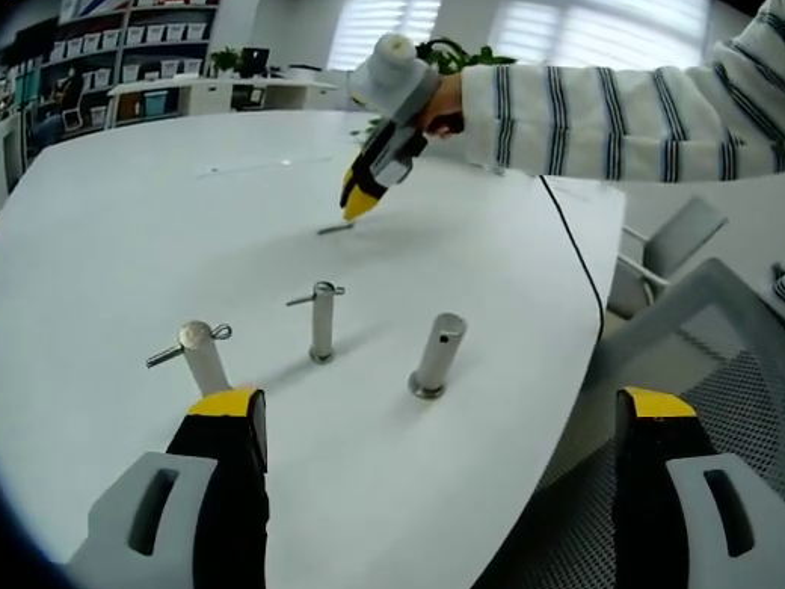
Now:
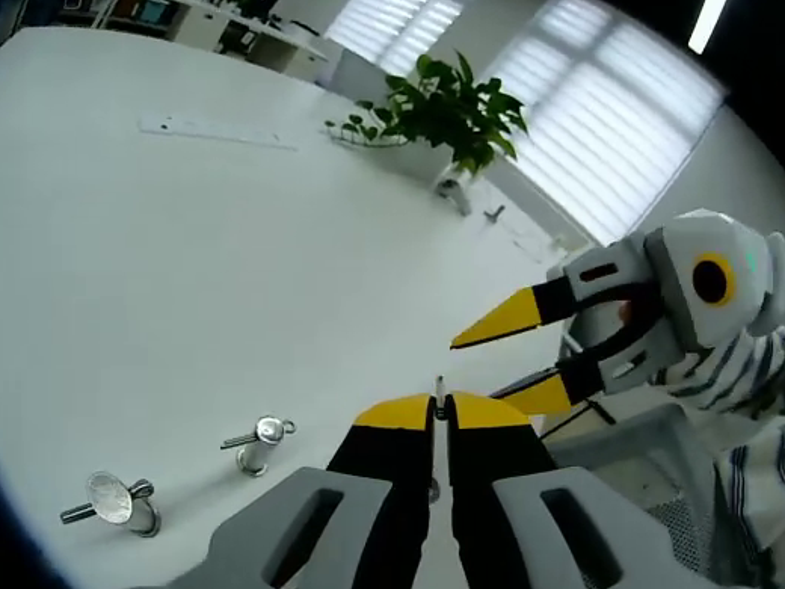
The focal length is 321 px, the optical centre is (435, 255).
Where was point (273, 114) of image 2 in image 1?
[303, 139]
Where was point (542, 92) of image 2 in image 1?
[546, 48]
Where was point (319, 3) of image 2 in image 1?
[309, 42]
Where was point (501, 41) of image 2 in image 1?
[489, 15]
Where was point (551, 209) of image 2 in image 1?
hidden
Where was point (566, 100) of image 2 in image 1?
[571, 48]
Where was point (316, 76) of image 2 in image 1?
[333, 104]
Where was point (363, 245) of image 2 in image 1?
[405, 208]
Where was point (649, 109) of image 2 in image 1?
[648, 29]
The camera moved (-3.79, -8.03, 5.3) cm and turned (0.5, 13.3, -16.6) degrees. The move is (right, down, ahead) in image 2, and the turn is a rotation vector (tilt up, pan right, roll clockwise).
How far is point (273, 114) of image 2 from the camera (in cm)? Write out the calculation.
Same point in image 1: (303, 139)
Lens distortion: too large to triangulate
Depth ≈ 56.6 cm
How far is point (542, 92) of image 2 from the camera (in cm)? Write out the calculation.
Same point in image 1: (546, 48)
Lens distortion: too large to triangulate
Depth ≈ 223.5 cm
